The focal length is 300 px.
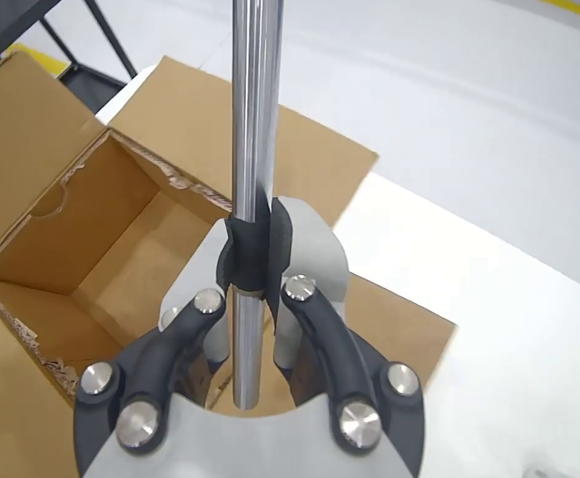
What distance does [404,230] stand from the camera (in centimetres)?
44.7

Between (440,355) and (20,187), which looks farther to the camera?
(20,187)

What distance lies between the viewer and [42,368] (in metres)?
0.257

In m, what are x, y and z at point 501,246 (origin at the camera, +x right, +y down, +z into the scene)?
(0.292, 0.014, 0.434)

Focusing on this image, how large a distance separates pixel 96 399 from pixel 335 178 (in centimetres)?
26.0

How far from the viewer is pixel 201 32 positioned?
148.0 centimetres

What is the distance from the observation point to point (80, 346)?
0.332 m

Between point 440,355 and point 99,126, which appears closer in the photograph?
point 440,355

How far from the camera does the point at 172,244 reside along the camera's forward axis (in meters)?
0.447

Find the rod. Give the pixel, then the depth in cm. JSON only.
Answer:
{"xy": [256, 65], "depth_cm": 8.6}

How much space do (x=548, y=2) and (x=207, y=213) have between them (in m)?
2.178

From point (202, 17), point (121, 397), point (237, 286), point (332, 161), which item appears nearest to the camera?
point (121, 397)

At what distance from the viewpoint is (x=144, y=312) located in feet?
1.372

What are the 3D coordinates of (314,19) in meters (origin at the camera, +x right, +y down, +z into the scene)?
(0.131, -1.160, 1.482)

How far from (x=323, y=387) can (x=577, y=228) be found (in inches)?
56.14

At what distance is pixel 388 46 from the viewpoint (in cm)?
139.3

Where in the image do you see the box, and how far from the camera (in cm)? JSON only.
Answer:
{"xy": [60, 257], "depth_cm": 38.0}

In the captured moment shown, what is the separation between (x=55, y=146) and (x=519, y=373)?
0.619m

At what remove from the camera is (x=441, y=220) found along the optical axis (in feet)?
1.472
